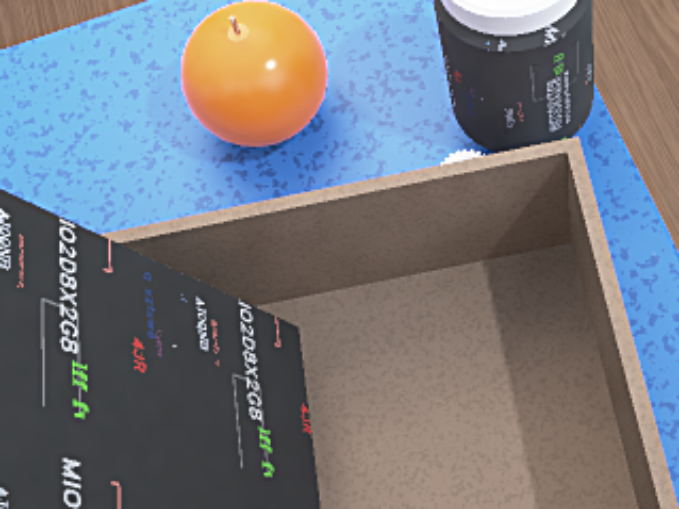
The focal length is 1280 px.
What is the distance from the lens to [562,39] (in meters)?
0.49

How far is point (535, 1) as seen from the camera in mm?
477

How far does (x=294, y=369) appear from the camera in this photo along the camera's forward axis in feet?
1.64

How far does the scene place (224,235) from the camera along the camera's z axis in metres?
0.50

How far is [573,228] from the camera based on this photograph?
513mm

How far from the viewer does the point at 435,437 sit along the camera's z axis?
1.667 feet

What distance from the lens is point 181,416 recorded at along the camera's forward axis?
0.43m

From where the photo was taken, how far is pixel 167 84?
620mm
